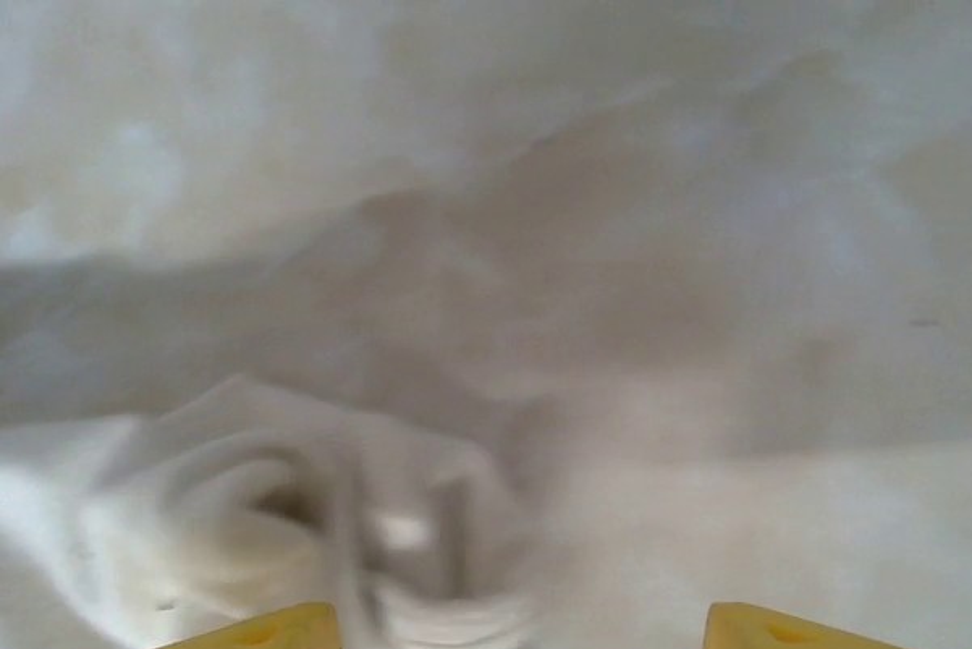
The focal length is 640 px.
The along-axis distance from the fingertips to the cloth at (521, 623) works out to 0.026 metres.
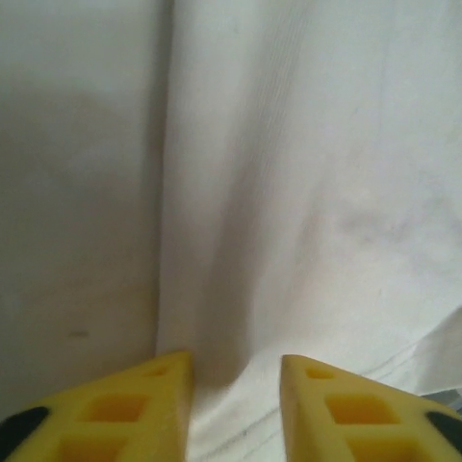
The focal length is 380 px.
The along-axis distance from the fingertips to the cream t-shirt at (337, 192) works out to 0.024 metres.
